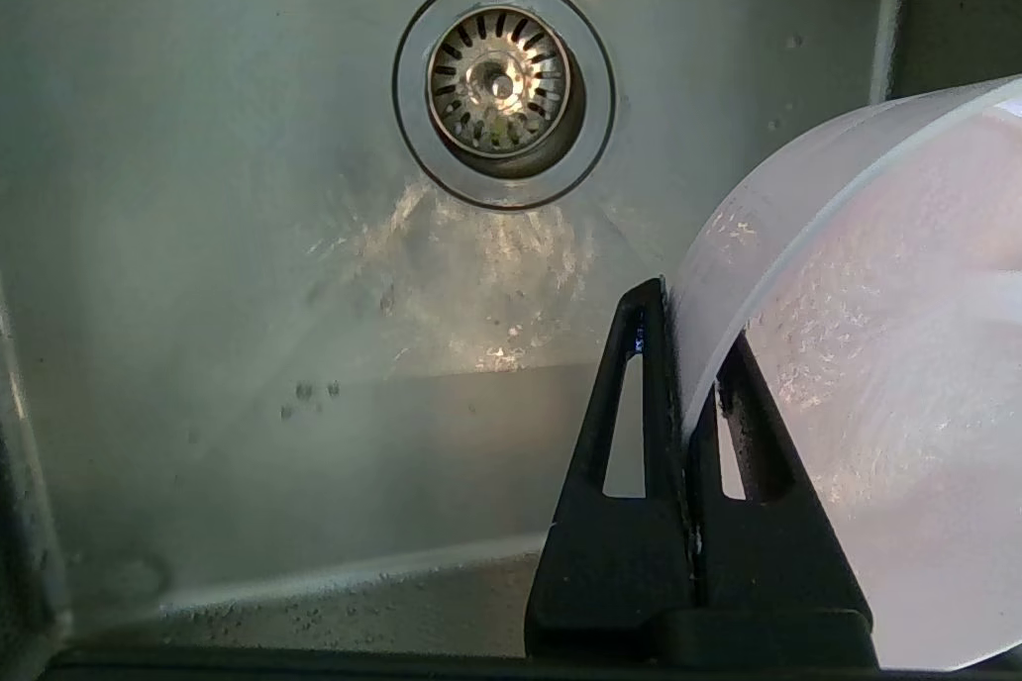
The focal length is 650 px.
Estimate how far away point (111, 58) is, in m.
0.27
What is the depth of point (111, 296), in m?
0.30
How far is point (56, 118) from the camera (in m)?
0.27
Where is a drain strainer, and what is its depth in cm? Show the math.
Pixel: (503, 90)
Edges: (393, 92), (613, 92)
Size in the image = 613 - 393 = 220 px
True size ≈ 11.3 cm
Distance from the camera = focal length × true size / size in the image = 650 × 11.3 / 220 = 33.4 cm
